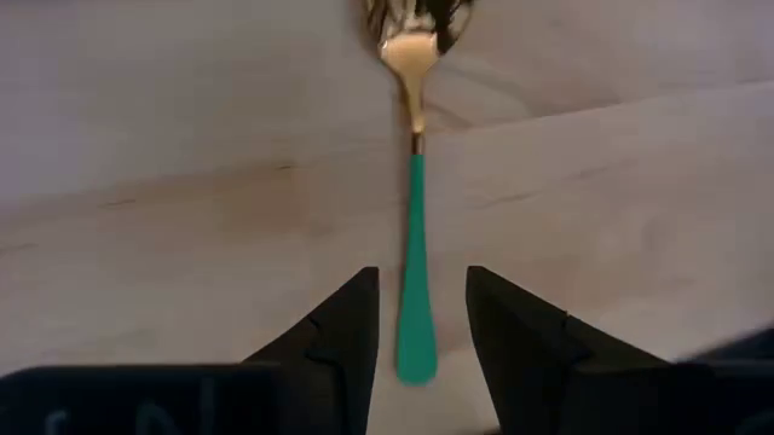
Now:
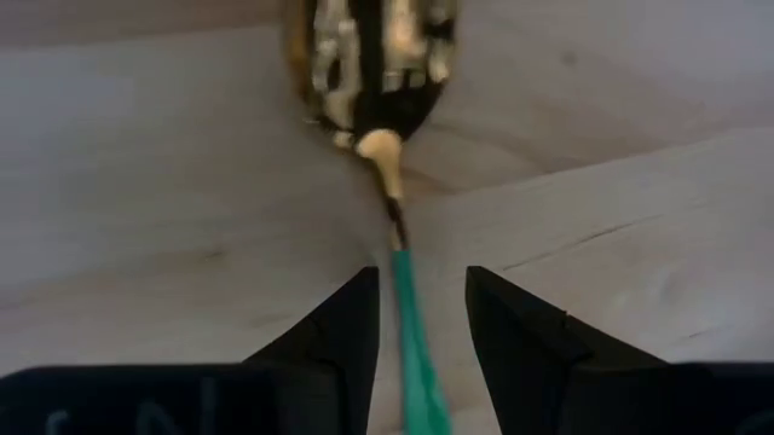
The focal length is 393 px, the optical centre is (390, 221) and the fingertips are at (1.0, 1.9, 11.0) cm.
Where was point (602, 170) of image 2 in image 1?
[582, 118]
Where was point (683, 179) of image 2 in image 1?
[647, 133]
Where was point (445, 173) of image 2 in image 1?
[460, 108]
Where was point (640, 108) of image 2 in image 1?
[606, 69]
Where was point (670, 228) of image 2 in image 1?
[641, 177]
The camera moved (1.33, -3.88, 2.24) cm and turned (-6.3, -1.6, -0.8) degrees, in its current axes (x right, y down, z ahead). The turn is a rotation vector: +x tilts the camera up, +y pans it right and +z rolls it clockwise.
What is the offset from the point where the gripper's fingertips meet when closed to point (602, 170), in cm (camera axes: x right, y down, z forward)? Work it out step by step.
In image 1: (582, 118)
Lens distortion: small
With the camera's turn undone = (582, 118) rotated by (6.3, 1.6, 0.8) degrees = (605, 71)
Parallax in y = 71 - 170 = -99 px
Pixels from centre = 71 - 221 = -150 px
Depth = (focal length * move down - pixels from centre * move ahead) / parallax = (393 * (-3.88) - (-150) * 2.24) / (-99) = (-1524.84 - (-336)) / (-99) = -1188.84 / (-99) = 12.0 cm
Right of the camera = (x - centre x) * depth / focal length = (602 - 390) * 12.0 / 393 = 6.5 cm
Down from the camera = (y - centre y) * depth / focal length = (170 - 221) * 12.0 / 393 = -1.6 cm
From the fingertips = (right, down, depth) - fingertips = (6.5, -1.6, 12.0) - (1.0, 1.9, 11.0) = (5.5, -3.5, 1.0) cm
If I closed now, would that point be between the fingertips? no
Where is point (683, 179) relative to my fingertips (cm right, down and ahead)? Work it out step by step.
In image 1: (647, 133)
Lens distortion: small
With the camera's turn undone = (647, 133) rotated by (6.3, 1.6, 0.8) degrees = (673, 88)
Parallax in y = 88 - 179 = -91 px
Pixels from centre = 88 - 221 = -133 px
Depth = (focal length * move down - pixels from centre * move ahead) / parallax = (393 * (-3.88) - (-133) * 2.24) / (-91) = (-1524.84 - (-297.92)) / (-91) = -1226.92 / (-91) = 13.5 cm
Right of the camera ~ 10.3 cm
Down from the camera ~ -1.4 cm
From the fingertips = (right, down, depth) - fingertips = (10.3, -1.4, 13.5) - (1.0, 1.9, 11.0) = (9.3, -3.3, 2.5) cm
If I closed now, would that point be between the fingertips? no
